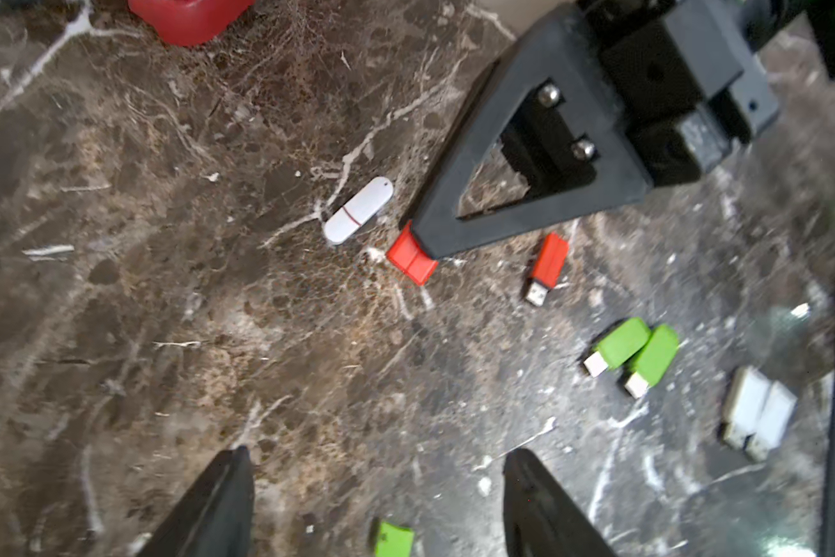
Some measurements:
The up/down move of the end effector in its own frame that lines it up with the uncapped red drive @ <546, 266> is 0.071m down.
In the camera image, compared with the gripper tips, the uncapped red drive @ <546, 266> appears higher.
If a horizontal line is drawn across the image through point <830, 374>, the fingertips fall below it.
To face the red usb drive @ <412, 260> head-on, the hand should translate 0.014m right and 0.009m up.
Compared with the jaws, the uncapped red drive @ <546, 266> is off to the right.
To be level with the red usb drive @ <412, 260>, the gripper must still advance 0.071m.
